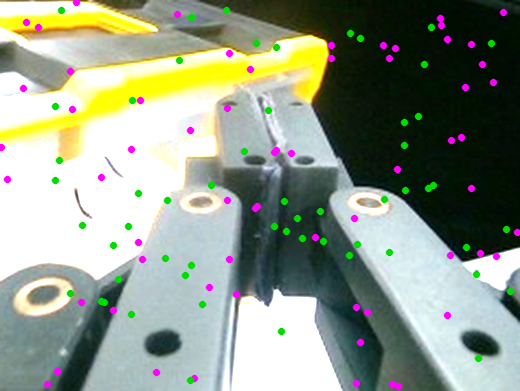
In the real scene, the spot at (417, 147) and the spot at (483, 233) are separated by 0.29 m, point to point.
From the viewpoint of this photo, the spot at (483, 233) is 1.34 m away.
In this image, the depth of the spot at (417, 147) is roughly 1.34 m.
